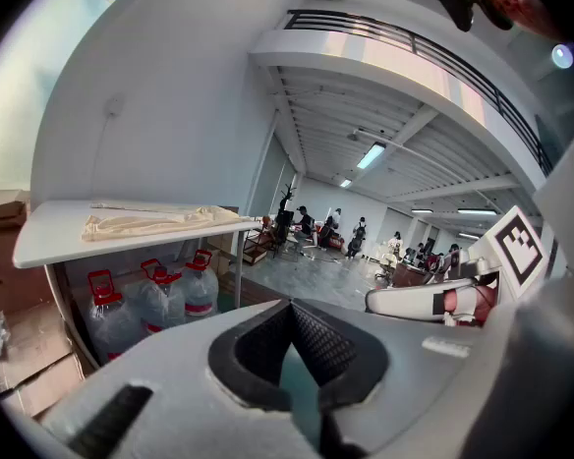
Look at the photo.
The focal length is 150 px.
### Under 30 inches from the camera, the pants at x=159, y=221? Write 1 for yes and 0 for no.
1

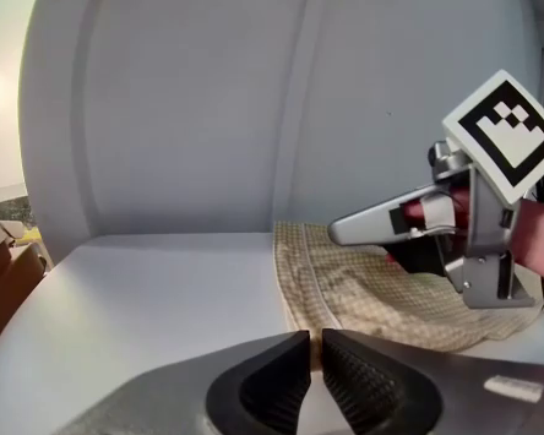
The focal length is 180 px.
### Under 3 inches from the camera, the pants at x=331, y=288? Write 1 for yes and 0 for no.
0

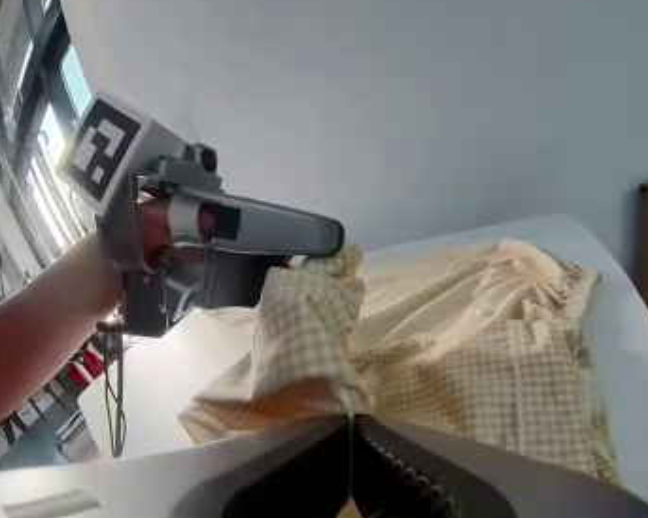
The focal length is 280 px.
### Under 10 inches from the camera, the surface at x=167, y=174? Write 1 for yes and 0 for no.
1

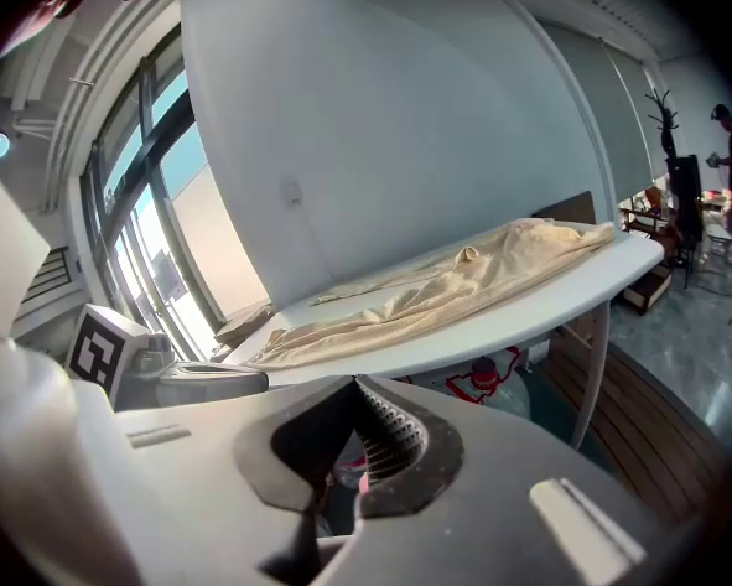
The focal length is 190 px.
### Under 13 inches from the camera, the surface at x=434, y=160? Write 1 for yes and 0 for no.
0

